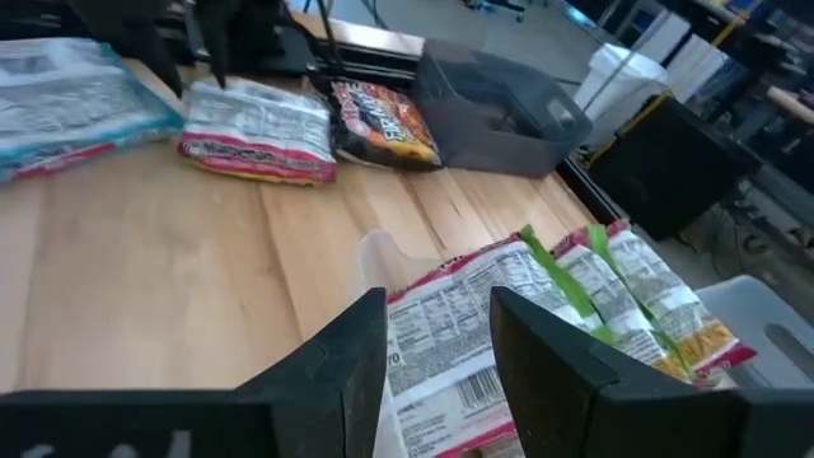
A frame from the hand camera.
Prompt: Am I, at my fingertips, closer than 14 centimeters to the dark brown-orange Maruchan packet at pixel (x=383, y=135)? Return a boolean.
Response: False

